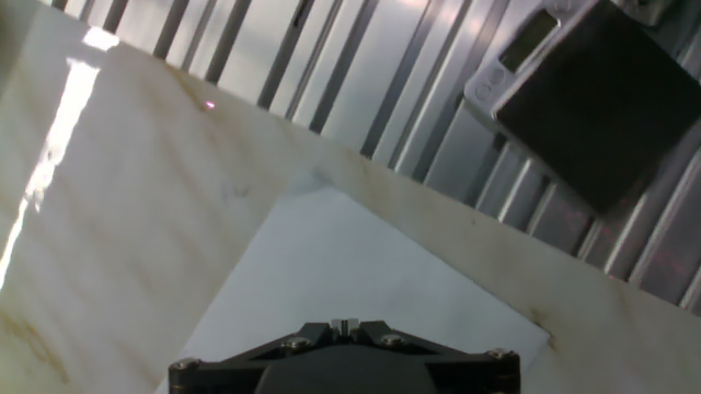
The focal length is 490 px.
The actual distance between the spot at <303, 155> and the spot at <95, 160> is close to 15 centimeters.
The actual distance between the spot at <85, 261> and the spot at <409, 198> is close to 24 centimeters.
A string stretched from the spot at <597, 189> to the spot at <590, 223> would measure 3 centimeters.
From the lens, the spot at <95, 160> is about 35 centimeters away.
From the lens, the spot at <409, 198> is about 34 centimeters away.
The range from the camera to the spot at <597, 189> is 32 centimeters.
